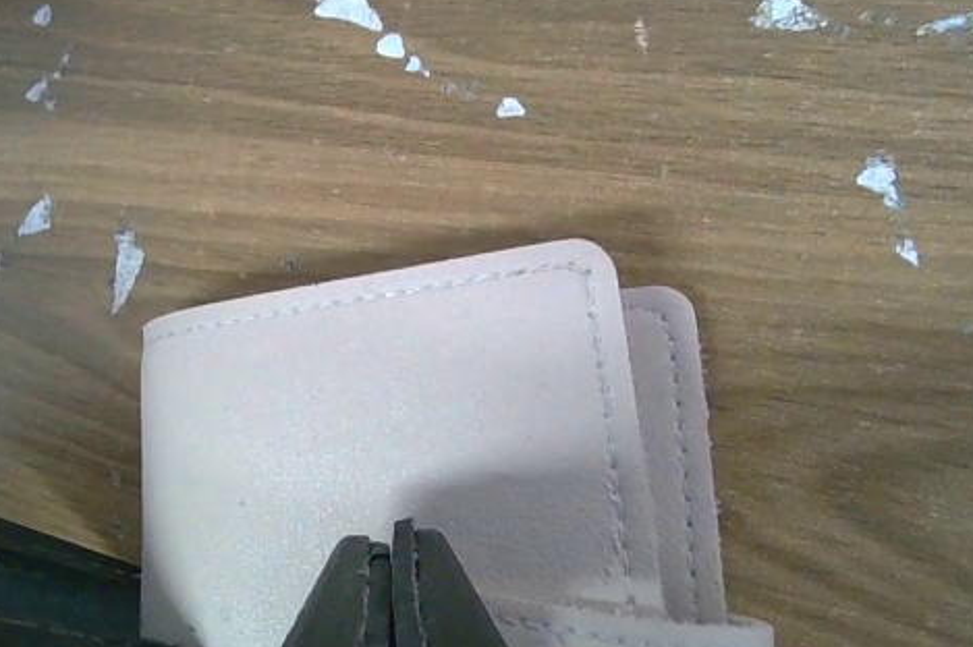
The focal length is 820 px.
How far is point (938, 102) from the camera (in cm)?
10.0
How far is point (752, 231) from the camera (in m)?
0.106
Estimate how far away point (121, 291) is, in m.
0.143
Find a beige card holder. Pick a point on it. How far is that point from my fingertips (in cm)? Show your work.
Where the fingertips would meet: at (393, 585), depth ≈ 9.6 cm
Beige card holder: at (457, 397), depth ≈ 10.1 cm
Forward = object depth - fingertip depth = 10.1 - 9.6 = 0.5 cm
Right of the fingertips ≈ 0.8 cm
Down from the fingertips ≈ -2.2 cm
Distance = sqrt(forward^2 + right^2 + down^2) = sqrt(0.5^2 + 0.8^2 + (-2.2)^2) = 2.4 cm
